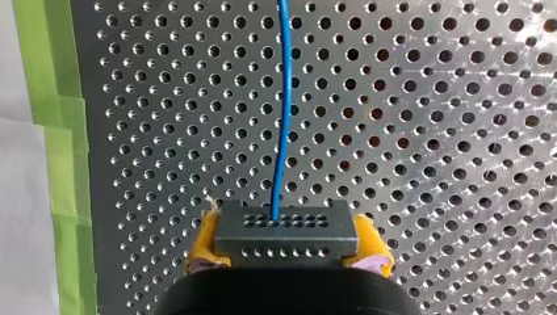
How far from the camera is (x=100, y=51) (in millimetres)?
308

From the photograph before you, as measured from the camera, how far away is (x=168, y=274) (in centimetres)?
35.6

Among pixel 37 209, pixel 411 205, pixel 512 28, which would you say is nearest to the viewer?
pixel 512 28

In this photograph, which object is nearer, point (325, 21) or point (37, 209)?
point (325, 21)

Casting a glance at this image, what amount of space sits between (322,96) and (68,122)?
0.695 feet

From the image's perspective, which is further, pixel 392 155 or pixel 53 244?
pixel 53 244

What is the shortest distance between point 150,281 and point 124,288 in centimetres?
2.9

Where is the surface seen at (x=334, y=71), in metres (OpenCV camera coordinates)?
(0.039, -0.069, 0.281)

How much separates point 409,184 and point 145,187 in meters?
0.213

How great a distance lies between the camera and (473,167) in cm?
27.9

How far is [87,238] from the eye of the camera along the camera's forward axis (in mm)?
362

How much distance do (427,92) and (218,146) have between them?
15.8 centimetres

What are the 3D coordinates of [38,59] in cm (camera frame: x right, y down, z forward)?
(-19.5, -8.8, 32.0)

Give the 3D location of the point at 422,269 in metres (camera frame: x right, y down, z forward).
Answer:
(0.111, 0.079, 0.309)

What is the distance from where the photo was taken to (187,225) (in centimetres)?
33.7

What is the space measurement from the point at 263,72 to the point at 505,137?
173 mm

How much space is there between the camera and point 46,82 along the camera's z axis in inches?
12.76

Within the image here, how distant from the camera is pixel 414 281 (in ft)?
1.025

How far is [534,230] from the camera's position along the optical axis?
0.284m

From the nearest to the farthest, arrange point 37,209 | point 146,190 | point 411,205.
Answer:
point 411,205 → point 146,190 → point 37,209

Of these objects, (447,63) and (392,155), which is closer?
(447,63)

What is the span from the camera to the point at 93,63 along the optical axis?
0.312 m

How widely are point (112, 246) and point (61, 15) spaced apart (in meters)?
0.197
